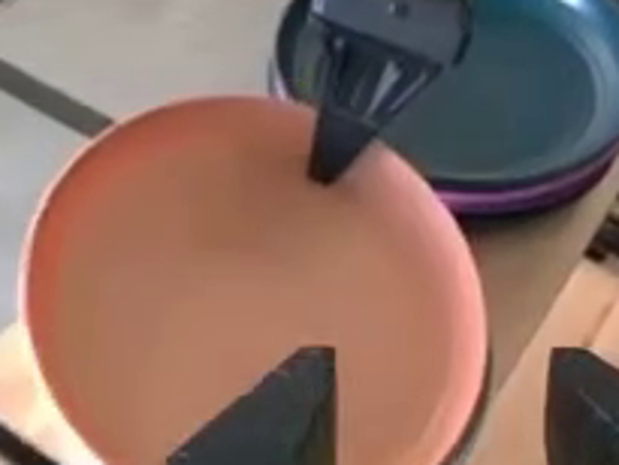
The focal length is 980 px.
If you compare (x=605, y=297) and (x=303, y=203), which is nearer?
(x=303, y=203)

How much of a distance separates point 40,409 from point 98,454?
2.69 inches

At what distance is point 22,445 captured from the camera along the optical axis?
1.284 ft

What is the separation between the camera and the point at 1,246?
1.781m

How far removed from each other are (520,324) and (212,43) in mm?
1860

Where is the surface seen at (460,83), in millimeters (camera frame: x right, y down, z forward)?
(81, -80, 519)

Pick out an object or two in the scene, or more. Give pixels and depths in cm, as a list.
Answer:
- terracotta plate (255, 288): 43.5 cm

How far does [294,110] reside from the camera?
1.424 feet

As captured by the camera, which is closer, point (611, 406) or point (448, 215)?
point (611, 406)

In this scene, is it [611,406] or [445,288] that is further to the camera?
[445,288]

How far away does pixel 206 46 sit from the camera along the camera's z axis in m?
2.230

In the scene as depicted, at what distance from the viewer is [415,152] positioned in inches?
18.84

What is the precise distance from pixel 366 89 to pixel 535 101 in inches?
5.28

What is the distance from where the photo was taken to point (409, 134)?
0.490 metres

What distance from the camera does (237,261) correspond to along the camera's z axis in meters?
0.438

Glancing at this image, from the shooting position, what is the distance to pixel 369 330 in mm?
431

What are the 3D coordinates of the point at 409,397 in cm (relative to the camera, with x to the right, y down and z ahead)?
(4.3, 7.0, 41.4)

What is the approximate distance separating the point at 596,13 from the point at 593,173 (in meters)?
0.110
